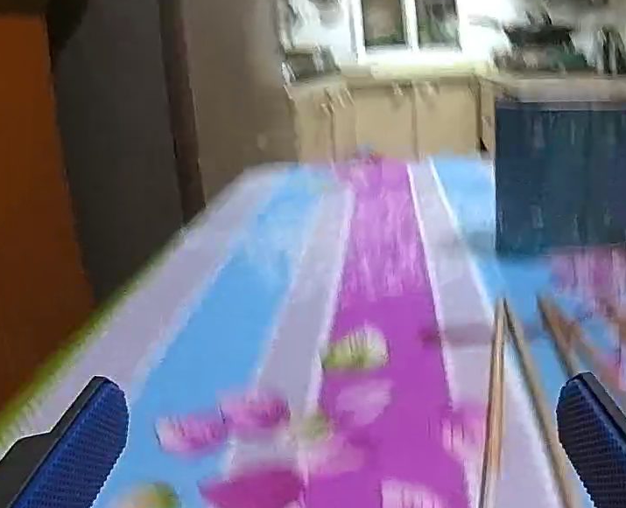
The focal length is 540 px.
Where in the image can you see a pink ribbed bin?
not visible
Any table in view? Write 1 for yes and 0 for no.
1
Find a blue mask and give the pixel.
not in this picture
